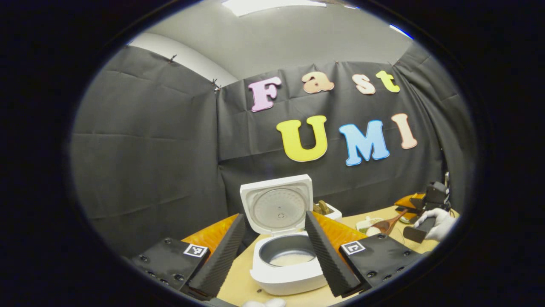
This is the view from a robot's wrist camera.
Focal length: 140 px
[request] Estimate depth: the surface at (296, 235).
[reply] Approximately 453 mm.
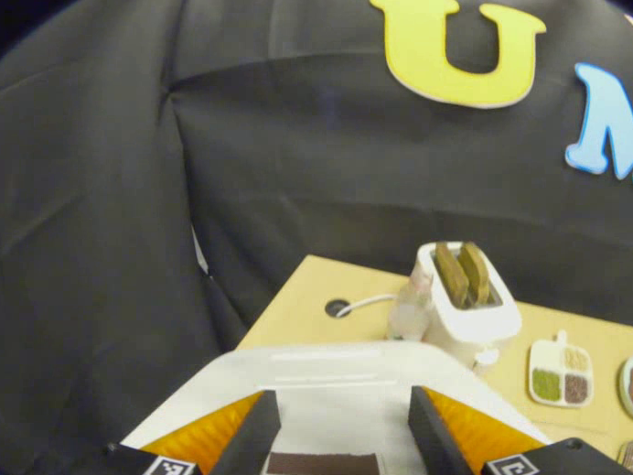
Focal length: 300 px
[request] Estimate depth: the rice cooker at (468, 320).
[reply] Approximately 359 mm.
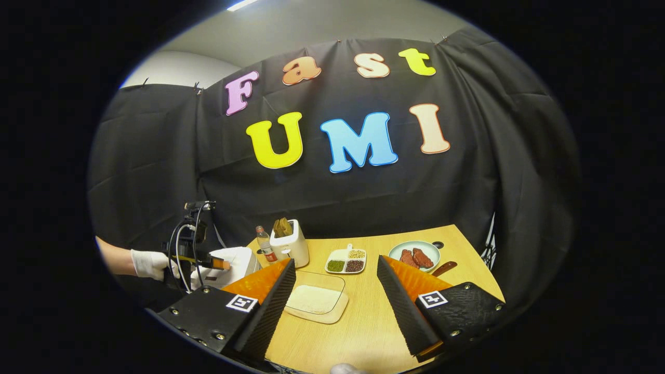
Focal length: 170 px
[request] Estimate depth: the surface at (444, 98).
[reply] Approximately 639 mm.
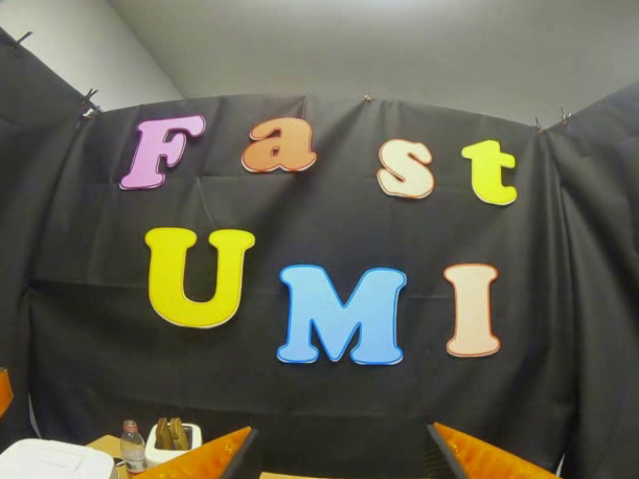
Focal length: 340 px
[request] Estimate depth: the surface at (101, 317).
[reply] Approximately 864 mm.
